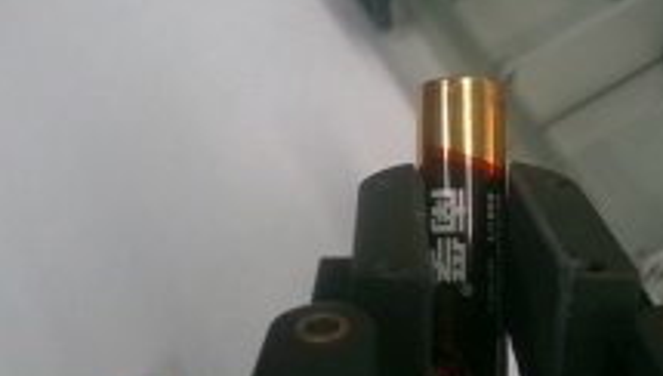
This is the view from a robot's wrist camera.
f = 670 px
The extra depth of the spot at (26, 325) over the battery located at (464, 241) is 0.099 m.
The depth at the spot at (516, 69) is 0.138 m.
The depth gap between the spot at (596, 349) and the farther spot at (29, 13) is 0.155 m.
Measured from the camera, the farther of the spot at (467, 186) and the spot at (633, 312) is the spot at (467, 186).
